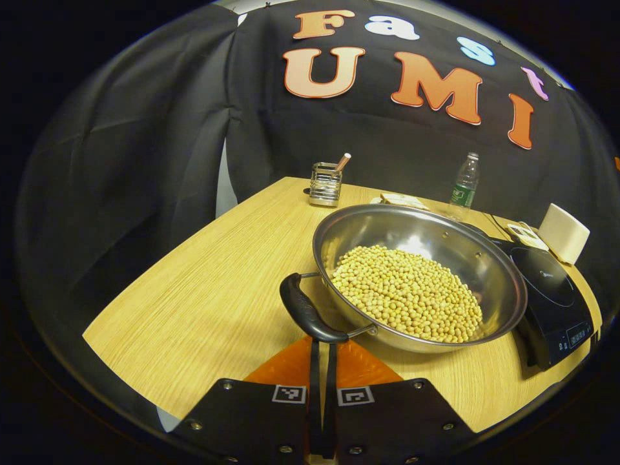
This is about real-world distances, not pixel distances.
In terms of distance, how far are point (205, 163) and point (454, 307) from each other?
824mm

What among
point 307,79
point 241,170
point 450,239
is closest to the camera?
point 450,239

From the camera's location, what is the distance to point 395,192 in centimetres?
74.0

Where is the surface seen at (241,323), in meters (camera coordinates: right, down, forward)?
(-0.073, 0.108, 0.189)

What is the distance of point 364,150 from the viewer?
691mm

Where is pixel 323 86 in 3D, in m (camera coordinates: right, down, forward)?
(0.037, -0.615, 0.580)

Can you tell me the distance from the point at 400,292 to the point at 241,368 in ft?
0.655

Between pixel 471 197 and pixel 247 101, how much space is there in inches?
34.76

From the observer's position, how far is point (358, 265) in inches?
10.68

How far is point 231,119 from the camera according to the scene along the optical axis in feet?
2.215

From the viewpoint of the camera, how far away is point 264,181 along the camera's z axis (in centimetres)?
88.6

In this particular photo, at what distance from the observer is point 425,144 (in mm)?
599

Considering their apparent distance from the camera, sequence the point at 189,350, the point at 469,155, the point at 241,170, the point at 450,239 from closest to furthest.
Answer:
the point at 189,350
the point at 450,239
the point at 469,155
the point at 241,170

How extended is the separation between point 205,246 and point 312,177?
29.4 centimetres

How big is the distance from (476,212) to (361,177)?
47.2cm

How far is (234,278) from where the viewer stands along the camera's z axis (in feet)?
0.829

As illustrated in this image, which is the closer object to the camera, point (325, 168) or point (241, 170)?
point (325, 168)

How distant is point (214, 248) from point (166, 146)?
1.689 ft

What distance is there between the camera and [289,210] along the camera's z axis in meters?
0.451

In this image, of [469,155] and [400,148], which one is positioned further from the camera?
[400,148]

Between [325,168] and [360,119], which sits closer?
[325,168]

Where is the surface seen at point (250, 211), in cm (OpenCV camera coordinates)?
(-13.0, -5.2, 43.7)

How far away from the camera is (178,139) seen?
52.9cm
